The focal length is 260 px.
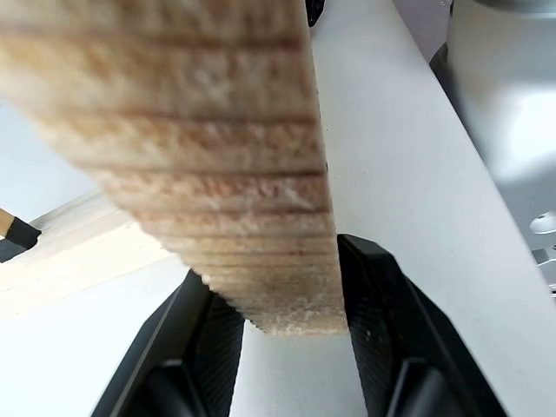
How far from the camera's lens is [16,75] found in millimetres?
39

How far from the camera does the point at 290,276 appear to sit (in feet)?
0.210

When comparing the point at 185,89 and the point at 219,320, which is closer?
the point at 185,89

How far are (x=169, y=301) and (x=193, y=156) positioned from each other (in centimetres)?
3.4

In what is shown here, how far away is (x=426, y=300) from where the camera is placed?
6.0 centimetres

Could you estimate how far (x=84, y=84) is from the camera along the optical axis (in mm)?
40

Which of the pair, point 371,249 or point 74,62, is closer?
point 74,62

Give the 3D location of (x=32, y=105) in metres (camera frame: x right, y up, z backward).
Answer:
(-0.040, 0.019, -0.041)

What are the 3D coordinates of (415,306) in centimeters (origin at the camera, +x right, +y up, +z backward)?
(2.9, -1.8, -5.9)

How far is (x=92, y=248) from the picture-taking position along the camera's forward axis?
0.125 metres

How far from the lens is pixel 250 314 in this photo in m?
0.075

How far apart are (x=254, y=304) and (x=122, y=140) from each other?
48 mm

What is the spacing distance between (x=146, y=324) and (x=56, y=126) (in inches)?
1.66

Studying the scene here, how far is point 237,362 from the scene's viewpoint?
0.231 feet

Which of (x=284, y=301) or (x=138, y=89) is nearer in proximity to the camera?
(x=138, y=89)

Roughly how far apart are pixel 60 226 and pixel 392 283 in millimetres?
163

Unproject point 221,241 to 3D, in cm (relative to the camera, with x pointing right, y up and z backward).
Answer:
(-1.4, -0.3, -5.7)

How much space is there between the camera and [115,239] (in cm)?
12.2

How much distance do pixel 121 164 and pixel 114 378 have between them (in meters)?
0.043

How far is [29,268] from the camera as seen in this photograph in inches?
5.09
